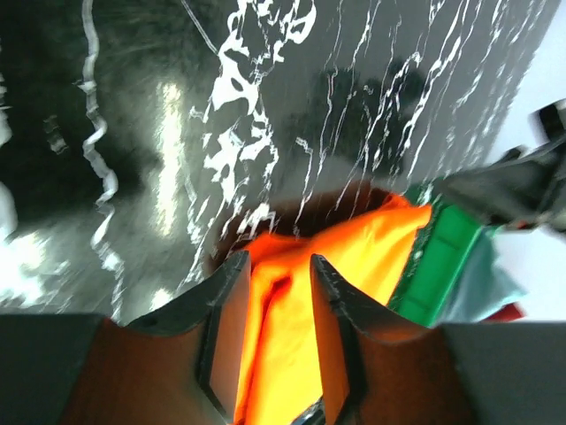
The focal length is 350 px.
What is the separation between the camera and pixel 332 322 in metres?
0.081

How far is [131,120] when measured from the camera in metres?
0.130

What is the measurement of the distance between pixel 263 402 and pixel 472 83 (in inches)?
15.45

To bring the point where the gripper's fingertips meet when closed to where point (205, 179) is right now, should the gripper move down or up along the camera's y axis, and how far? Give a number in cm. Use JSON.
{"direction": "up", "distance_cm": 3.7}

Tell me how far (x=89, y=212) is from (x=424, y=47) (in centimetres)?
26.5

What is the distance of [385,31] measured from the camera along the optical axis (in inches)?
8.75

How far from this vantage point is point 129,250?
155 mm

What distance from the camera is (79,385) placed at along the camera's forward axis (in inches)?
1.23

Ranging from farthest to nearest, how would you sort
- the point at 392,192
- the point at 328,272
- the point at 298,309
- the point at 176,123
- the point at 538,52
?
the point at 538,52, the point at 392,192, the point at 298,309, the point at 176,123, the point at 328,272

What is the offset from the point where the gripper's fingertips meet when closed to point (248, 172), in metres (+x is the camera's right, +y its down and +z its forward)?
(-0.017, -0.043, 0.040)

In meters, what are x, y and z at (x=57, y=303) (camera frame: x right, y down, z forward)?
(-0.094, 0.036, 0.140)

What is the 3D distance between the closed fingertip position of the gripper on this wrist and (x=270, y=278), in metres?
0.059

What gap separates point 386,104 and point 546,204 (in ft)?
0.636

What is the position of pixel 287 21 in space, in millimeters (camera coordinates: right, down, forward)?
(2, -92, 162)

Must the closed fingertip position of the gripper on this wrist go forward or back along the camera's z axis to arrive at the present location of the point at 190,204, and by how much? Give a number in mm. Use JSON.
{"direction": "forward", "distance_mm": 20}

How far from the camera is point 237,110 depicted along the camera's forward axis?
0.164 meters

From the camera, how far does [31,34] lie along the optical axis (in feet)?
0.322

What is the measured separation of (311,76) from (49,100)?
129mm

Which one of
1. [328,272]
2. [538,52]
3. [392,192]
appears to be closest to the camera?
[328,272]

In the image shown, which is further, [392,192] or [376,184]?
[392,192]

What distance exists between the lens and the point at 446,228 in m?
0.545

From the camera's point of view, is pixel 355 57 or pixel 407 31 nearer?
pixel 355 57

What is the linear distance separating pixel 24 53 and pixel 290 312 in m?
0.185

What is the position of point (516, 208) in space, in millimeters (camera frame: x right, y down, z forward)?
(220, -7, 323)

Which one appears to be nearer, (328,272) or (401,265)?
(328,272)

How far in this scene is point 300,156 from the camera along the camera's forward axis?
0.709 ft

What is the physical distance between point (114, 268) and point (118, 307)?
0.077ft
